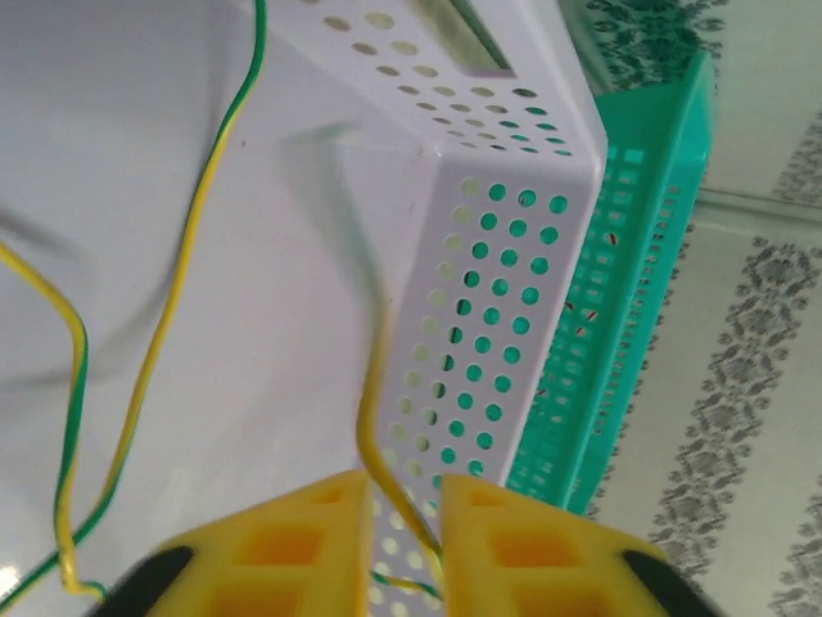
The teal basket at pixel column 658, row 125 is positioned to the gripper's right.
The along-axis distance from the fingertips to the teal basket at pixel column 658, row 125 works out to 0.188 m.
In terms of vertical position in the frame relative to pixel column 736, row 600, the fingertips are further up.
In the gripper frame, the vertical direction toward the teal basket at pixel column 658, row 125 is up.
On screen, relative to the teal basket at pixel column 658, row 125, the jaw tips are lower.
